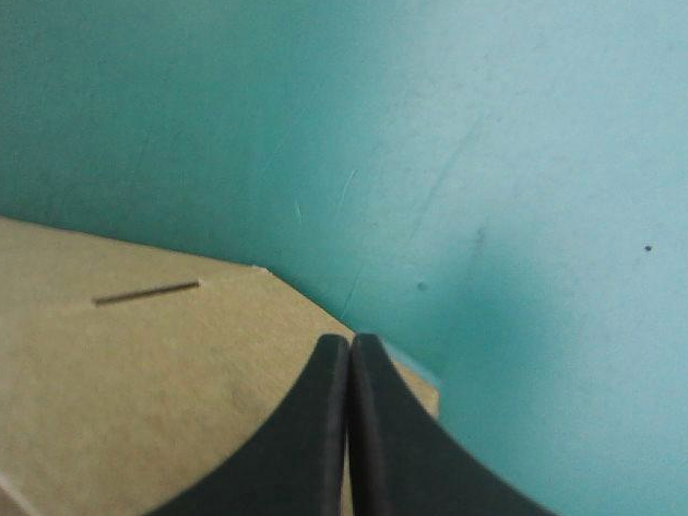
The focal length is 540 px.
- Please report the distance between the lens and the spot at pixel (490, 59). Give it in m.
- 0.257 m
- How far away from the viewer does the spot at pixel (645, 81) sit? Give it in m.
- 0.240 m
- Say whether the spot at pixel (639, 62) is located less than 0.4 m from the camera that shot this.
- yes
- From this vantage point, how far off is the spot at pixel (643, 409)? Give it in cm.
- 24.2 cm
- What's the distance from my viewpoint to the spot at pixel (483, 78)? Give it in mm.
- 258 mm
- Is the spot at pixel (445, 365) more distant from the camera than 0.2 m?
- yes
